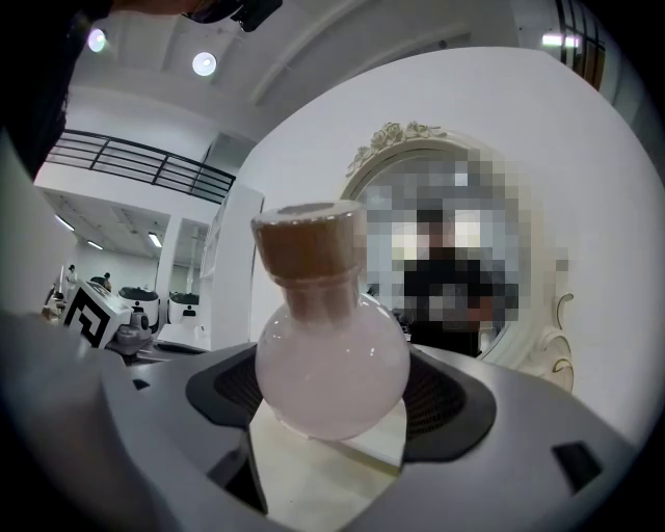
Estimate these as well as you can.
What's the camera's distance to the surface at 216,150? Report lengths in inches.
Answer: 107.0
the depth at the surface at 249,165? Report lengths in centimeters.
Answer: 192.8
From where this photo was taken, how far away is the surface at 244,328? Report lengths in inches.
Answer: 34.4
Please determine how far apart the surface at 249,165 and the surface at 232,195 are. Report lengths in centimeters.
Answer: 154.0
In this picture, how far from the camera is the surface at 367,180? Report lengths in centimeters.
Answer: 43.0
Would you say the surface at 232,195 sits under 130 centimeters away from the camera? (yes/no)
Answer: Yes
